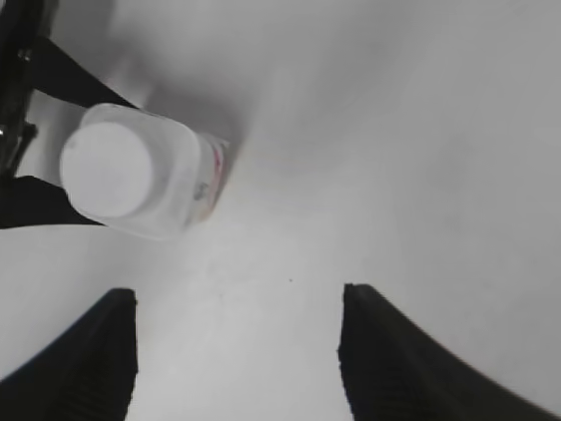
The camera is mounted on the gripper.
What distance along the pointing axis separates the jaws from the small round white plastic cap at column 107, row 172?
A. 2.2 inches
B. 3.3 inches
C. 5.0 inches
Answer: B
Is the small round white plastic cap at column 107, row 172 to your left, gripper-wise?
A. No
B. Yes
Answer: B
